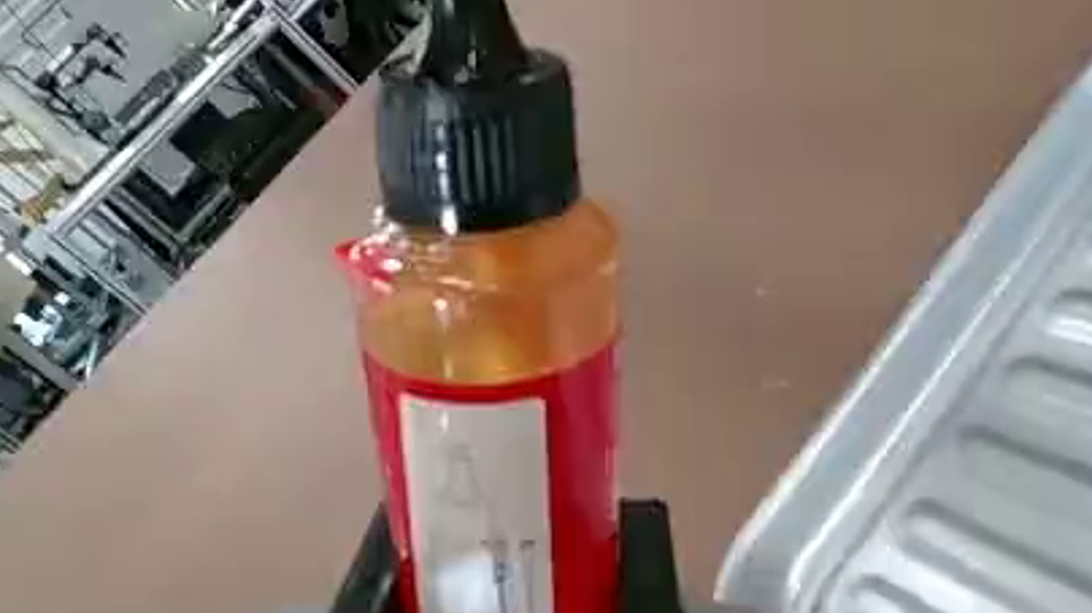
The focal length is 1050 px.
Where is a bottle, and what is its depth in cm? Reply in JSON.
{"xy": [485, 268], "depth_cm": 10.8}
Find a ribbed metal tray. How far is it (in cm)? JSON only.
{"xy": [1066, 490], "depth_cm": 20.3}
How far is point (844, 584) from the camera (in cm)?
22.3
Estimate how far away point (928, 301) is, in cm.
25.3
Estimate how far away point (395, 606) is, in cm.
12.6
